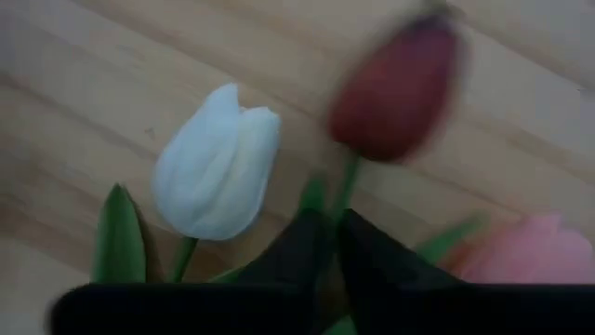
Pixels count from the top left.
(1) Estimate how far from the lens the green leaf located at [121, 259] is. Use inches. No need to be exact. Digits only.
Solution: 4
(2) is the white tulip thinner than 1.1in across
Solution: no
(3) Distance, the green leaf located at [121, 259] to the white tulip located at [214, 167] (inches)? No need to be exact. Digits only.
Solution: 2
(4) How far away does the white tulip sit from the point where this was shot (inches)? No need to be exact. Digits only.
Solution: 3
